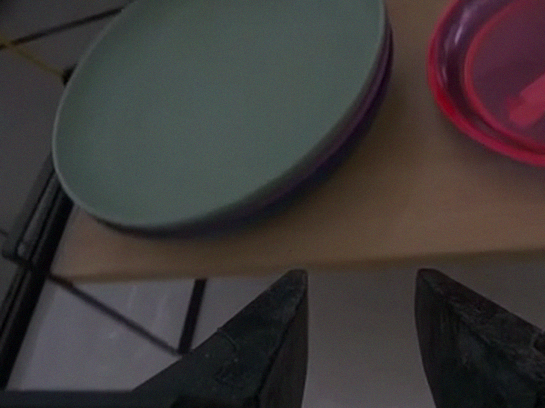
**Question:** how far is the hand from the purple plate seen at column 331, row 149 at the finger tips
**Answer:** ~12.7 cm

